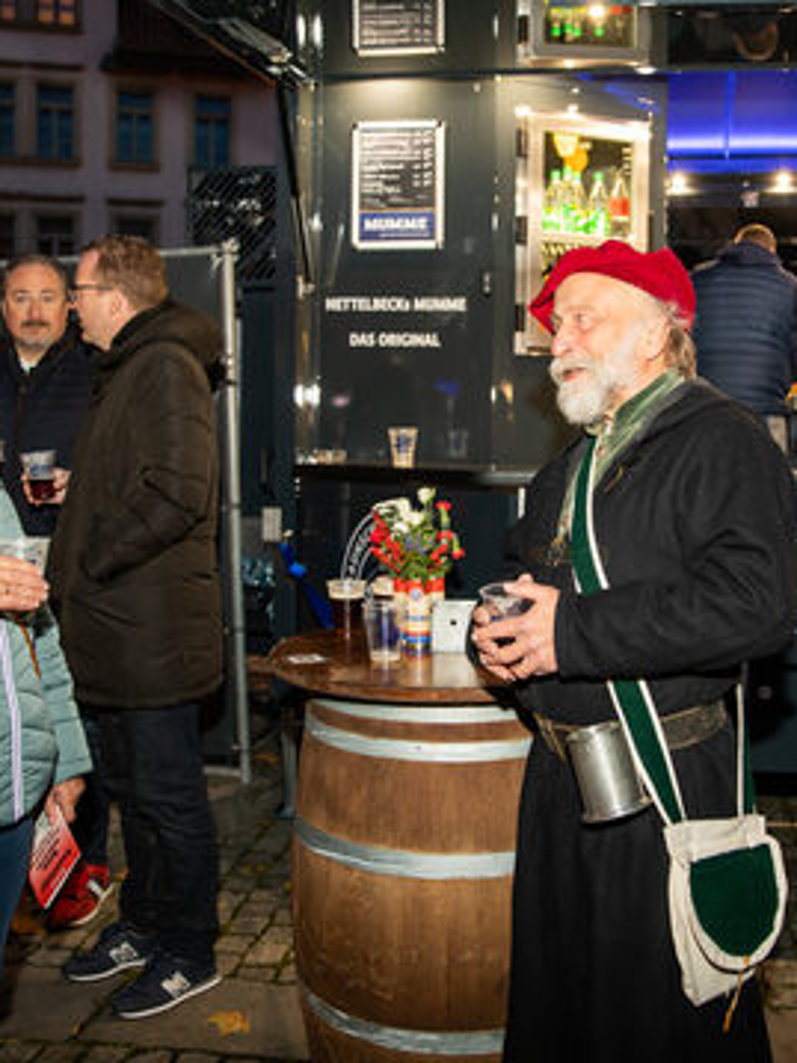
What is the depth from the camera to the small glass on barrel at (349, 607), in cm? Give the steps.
Opposite edges: (352, 578), (348, 645)
True size across the view ≈ 22.0 cm
Size in pixels = √((352 - 348)² + (645 - 578)²) = 67 px
Focal length ≈ 1050 px
Depth = focal length · true size / size in pixels = 1050 · 22.0 / 67 = 344.8 cm
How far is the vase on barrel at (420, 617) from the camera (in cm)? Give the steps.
Opposite edges: (419, 579), (419, 657)
True size across the view ≈ 22.7 cm
Size in pixels = 657 - 579 = 78 px
Depth = focal length · true size / size in pixels = 1050 · 22.7 / 78 = 305.6 cm
